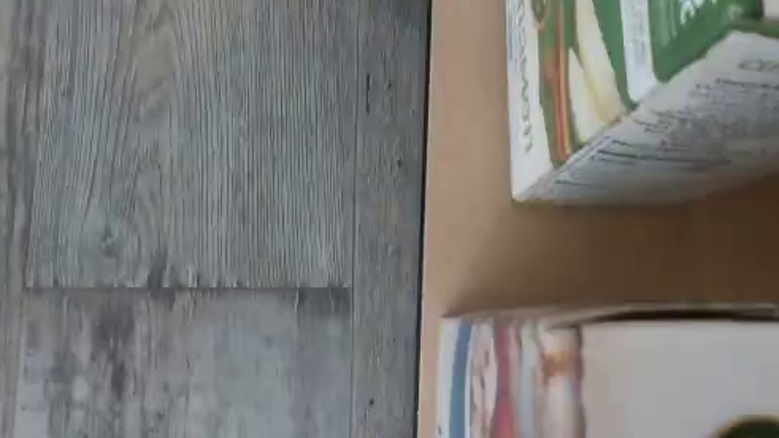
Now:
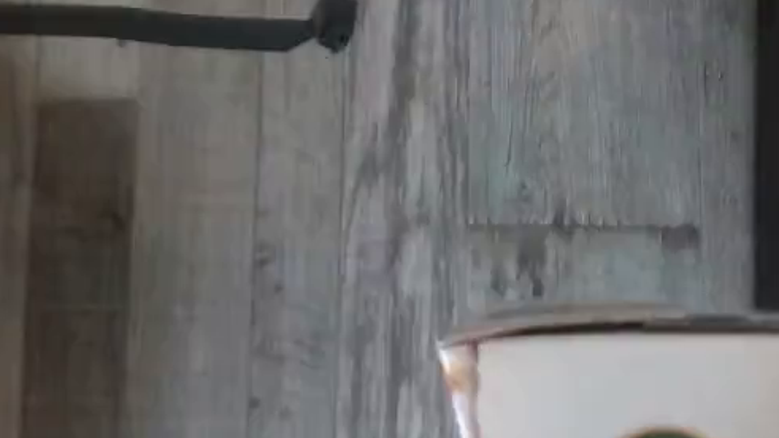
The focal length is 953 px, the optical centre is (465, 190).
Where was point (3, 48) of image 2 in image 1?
out of view
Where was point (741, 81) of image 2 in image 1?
[416, 93]
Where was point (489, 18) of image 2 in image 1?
[76, 6]
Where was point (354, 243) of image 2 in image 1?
out of view
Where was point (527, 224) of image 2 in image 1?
[110, 287]
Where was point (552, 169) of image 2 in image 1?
[152, 209]
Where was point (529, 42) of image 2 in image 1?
[129, 38]
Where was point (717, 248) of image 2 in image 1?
[375, 316]
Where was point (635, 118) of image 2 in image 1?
[271, 141]
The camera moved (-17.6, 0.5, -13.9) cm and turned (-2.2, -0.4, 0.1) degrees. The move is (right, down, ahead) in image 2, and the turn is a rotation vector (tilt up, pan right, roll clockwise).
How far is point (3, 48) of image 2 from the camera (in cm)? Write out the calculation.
In image 1: out of view, so can't triangulate
Estimated depth ≈ 53.4 cm
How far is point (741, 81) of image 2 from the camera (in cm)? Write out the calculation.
In image 1: (416, 93)
Lens distortion: small
With the camera's turn undone = (416, 93) rotated by (2.2, 0.4, -0.1) degrees = (422, 56)
Parallax in x = 422 - 741 = -319 px
Pixels from centre = 422 - 465 = -43 px
Depth = (focal length * move right - pixels from centre * move ahead) / parallax = (953 * (-17.6) - (-43) * (-13.9)) / (-319) = (-16772.8 - 597.7) / (-319) = -17370.5 / (-319) = 54.5 cm
